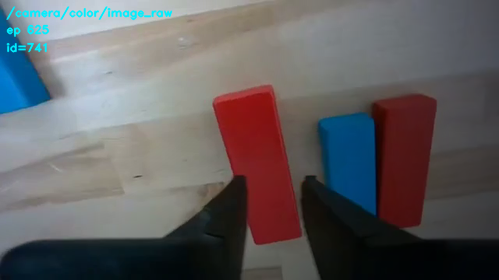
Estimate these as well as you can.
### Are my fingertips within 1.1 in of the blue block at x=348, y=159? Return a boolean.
false

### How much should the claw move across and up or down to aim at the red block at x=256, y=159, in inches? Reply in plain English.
To aim the arm at the red block at x=256, y=159, jog it 0.3 in left and 0.2 in up.

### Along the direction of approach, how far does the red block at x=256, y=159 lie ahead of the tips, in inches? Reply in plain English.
Along where the gripper points, the separation between its tips and the red block at x=256, y=159 is 0.7 in.

